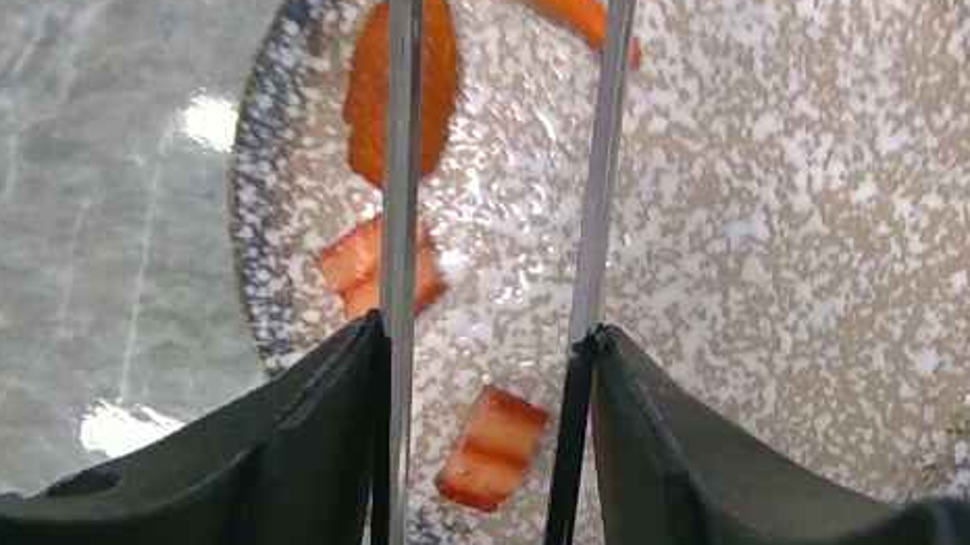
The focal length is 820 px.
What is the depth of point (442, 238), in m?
0.259
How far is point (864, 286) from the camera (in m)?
0.264
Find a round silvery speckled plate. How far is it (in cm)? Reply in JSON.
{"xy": [862, 238], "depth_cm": 26.5}
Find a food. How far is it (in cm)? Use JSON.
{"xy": [488, 464], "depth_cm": 23.5}
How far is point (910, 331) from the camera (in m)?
0.264
